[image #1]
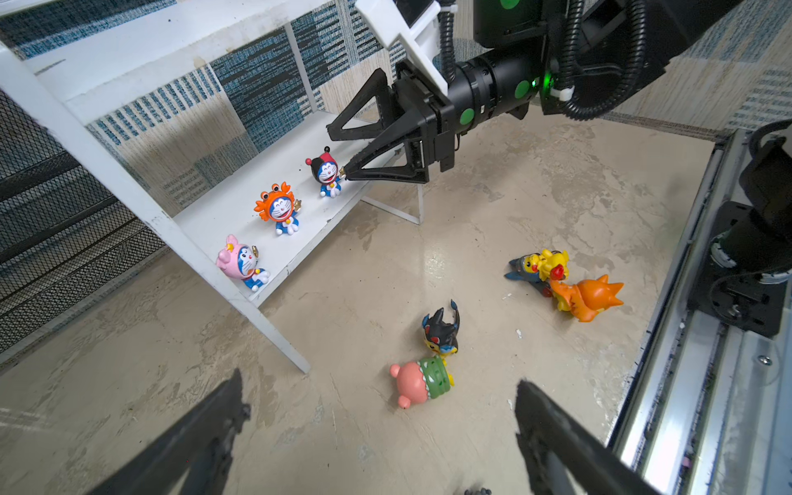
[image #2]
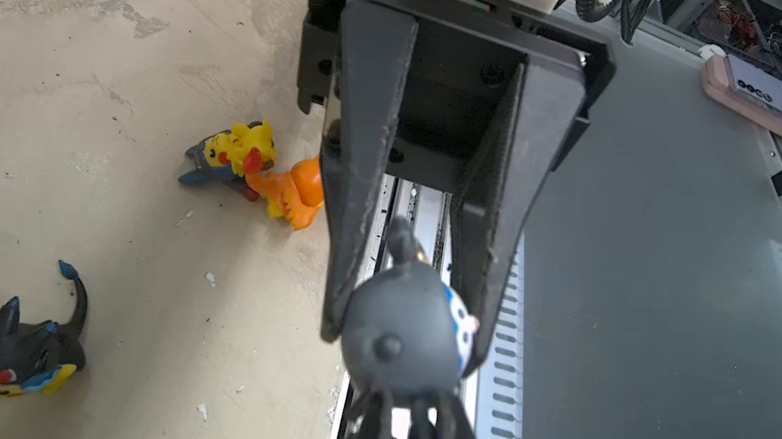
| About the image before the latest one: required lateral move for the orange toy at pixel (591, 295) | Right. |
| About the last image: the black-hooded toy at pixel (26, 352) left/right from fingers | Left 19.5 cm. |
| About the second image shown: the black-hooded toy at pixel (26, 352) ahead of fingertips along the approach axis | 11.0 cm. |
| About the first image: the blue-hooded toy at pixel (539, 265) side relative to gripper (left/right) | Right. |
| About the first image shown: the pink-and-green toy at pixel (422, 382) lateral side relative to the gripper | Right. |
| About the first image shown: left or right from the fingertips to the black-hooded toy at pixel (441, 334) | Right. |
